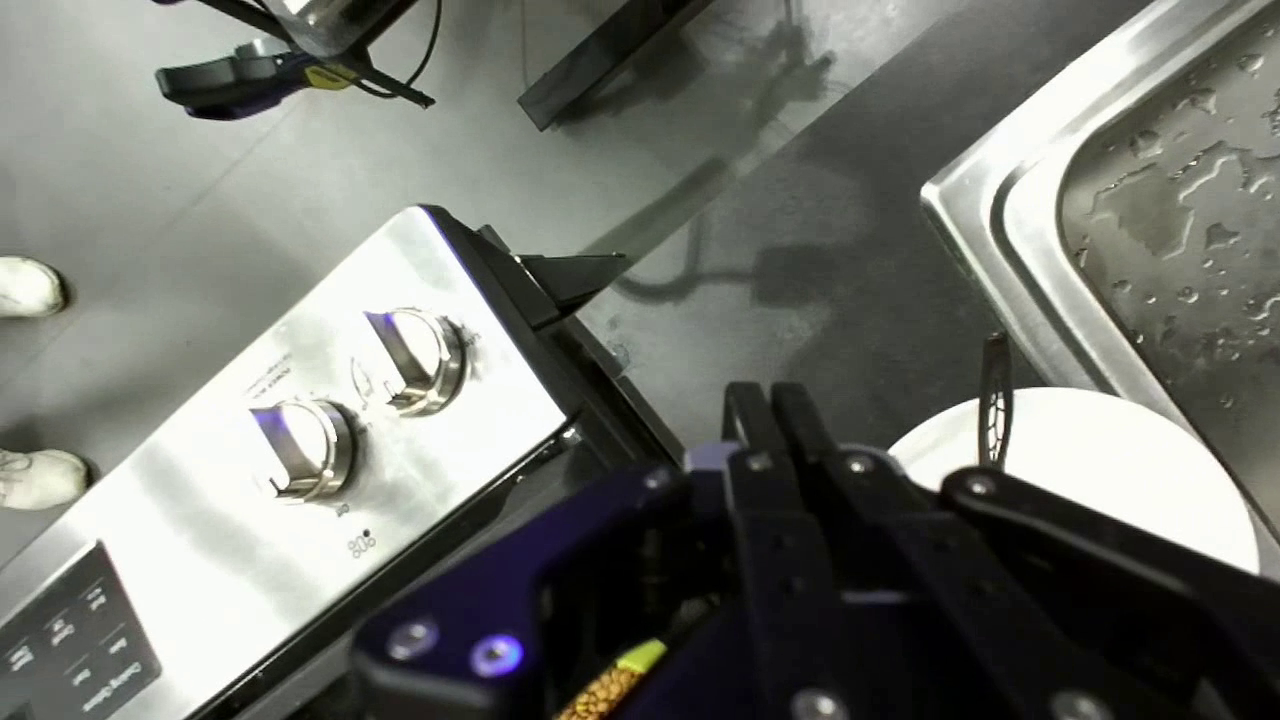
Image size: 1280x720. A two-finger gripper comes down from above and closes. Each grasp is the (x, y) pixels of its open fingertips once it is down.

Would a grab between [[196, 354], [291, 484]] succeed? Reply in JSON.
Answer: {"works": false, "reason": "finger_hits_object"}

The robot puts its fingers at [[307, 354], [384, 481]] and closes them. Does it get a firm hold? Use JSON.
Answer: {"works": false, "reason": "slips"}

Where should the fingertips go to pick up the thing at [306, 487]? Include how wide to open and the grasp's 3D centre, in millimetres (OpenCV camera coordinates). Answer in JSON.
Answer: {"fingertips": [[295, 528], [333, 369]], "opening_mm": 79, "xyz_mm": [-157, 43, 352]}

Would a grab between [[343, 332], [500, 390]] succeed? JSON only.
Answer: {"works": true}

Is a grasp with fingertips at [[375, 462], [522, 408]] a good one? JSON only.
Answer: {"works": false, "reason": "misses"}

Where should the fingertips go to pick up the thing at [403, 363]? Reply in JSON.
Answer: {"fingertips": [[409, 439], [426, 290]]}

